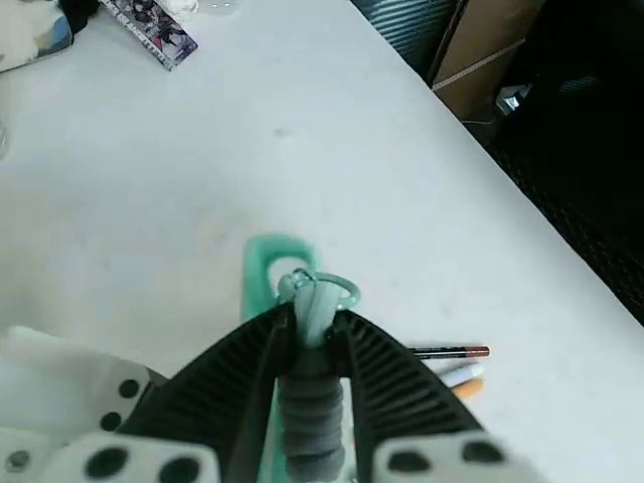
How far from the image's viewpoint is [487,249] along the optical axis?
18.71 inches

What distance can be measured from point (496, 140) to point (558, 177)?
0.126 meters

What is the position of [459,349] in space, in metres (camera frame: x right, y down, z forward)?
(0.115, 0.098, 0.413)

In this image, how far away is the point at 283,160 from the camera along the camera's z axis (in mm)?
458

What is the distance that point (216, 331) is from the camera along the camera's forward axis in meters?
0.369

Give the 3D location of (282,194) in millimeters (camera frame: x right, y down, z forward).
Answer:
(-50, -46, 441)

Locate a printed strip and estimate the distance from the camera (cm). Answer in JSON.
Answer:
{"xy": [151, 31], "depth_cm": 46.2}

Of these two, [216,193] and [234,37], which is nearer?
[216,193]

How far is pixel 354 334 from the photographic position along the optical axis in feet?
0.403

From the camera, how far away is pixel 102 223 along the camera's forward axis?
383 mm

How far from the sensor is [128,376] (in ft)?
0.509

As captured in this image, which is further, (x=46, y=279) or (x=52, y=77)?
(x=52, y=77)

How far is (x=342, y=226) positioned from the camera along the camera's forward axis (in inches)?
17.41

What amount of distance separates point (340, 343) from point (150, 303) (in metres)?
0.282

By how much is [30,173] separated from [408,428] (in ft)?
1.356

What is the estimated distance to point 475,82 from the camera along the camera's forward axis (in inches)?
53.67

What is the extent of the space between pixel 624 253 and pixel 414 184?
0.353m

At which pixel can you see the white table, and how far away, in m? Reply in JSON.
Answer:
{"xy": [201, 151], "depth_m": 0.438}

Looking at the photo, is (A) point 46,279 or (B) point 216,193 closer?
(A) point 46,279
